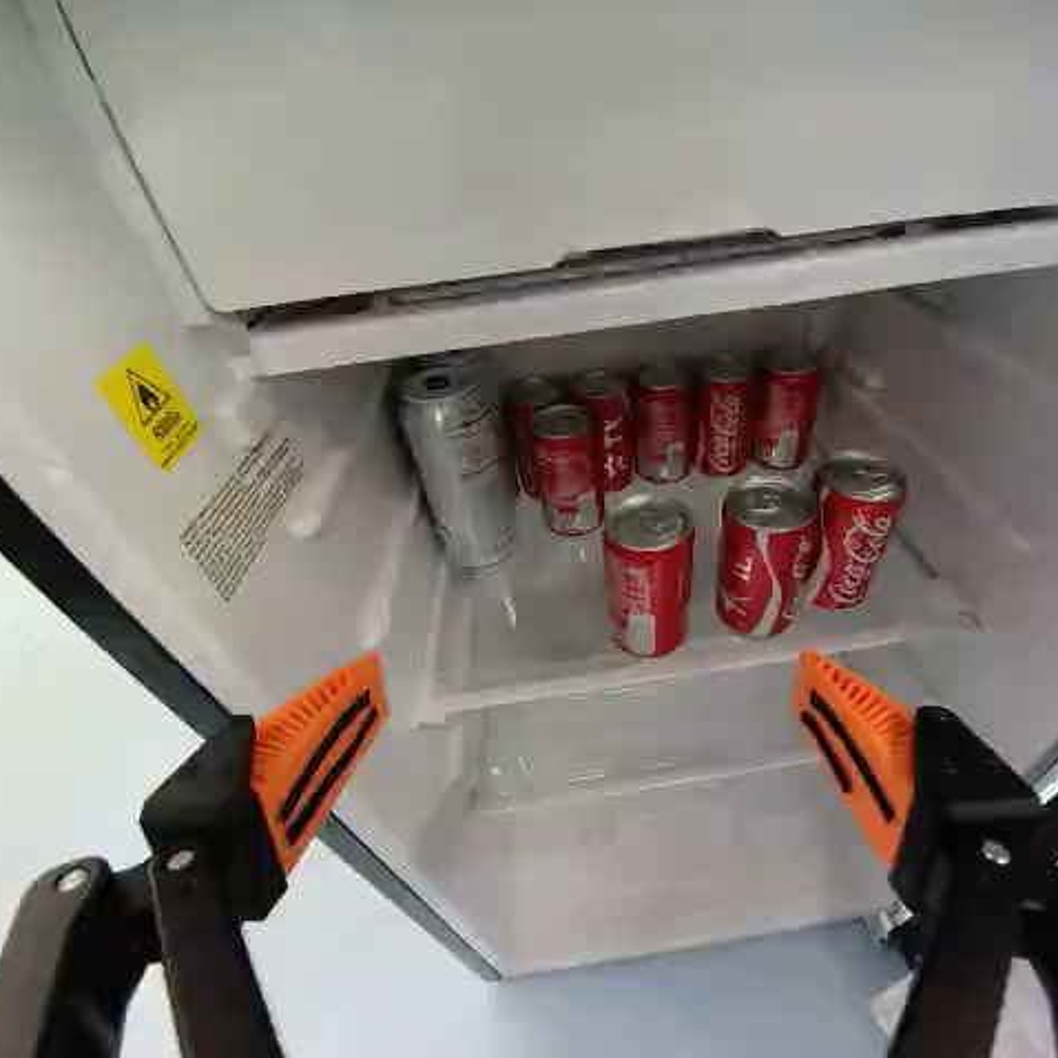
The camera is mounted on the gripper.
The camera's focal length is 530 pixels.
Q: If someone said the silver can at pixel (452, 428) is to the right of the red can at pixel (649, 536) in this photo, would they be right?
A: no
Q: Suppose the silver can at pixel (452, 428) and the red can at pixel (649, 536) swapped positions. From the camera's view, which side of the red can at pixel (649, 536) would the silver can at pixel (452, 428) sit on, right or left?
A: right
